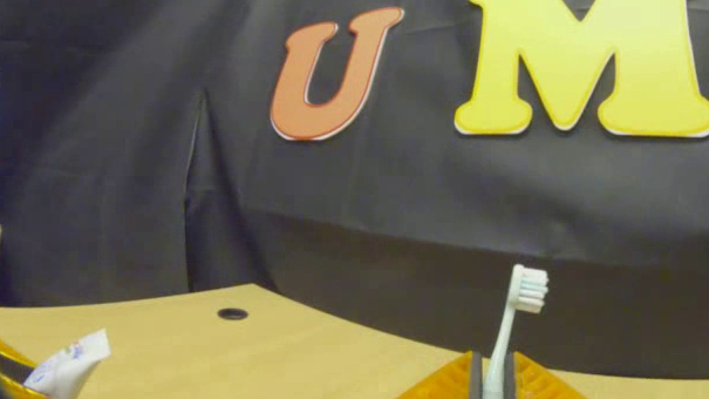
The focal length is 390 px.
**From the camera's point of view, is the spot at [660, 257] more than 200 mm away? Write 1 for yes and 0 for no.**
1

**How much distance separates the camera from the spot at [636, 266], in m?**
Its depth is about 0.305 m.

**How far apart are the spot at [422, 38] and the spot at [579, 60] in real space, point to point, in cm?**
28.4 cm

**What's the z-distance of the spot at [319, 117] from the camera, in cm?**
69.7 cm.

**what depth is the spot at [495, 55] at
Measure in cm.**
The camera is 47.5 cm from the spot at [495, 55].

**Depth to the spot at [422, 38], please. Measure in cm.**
Roughly 58.3 cm from the viewpoint.

